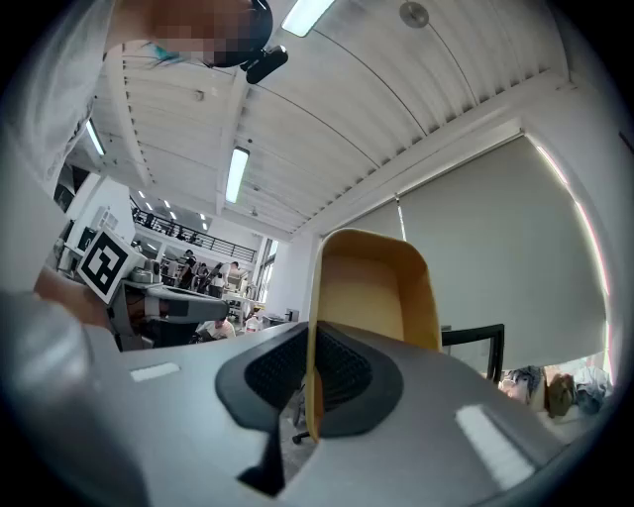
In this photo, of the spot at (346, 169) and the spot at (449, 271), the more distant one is the spot at (346, 169).
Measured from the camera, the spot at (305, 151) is 5.6 ft away.
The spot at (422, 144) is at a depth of 4.1 ft.
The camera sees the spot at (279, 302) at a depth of 11.0 ft.
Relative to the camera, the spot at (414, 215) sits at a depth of 4.9 ft.
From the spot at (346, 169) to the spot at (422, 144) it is 3.3 ft.
